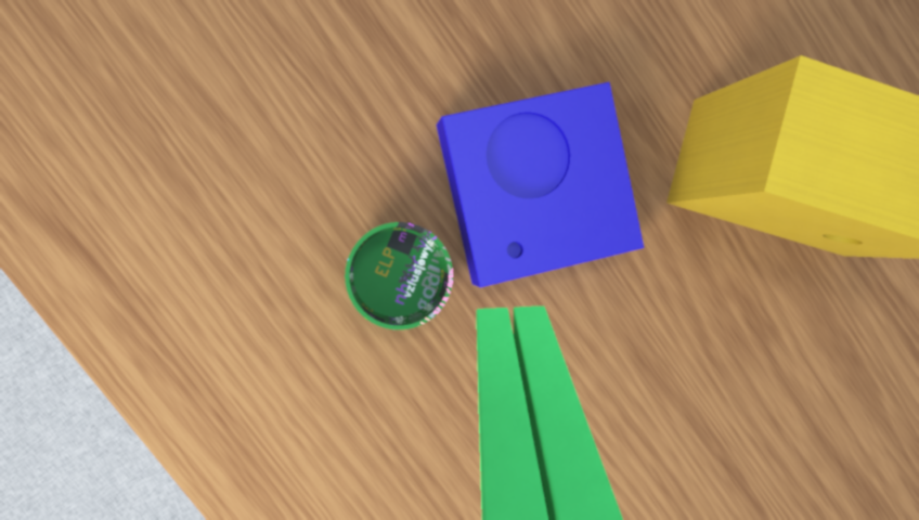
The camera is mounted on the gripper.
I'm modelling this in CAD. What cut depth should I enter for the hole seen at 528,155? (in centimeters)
0.4 cm
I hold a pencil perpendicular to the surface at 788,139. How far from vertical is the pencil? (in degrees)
0 degrees
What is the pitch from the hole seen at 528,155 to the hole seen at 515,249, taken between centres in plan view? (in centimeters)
4.6 cm
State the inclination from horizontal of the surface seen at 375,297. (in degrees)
0 degrees
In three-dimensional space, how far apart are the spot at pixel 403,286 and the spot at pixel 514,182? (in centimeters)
7.6 cm
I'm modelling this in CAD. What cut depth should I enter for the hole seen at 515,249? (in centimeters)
0.6 cm
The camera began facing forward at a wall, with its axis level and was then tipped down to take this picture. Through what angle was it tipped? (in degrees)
82 degrees
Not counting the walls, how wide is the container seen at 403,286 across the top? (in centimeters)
4.7 cm
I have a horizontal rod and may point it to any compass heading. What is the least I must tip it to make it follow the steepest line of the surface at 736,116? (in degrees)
90 degrees
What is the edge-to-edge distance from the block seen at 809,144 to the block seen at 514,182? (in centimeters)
2.8 cm
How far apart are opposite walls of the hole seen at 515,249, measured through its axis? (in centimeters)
0.8 cm
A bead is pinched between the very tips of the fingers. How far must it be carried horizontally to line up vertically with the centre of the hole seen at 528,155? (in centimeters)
8.3 cm
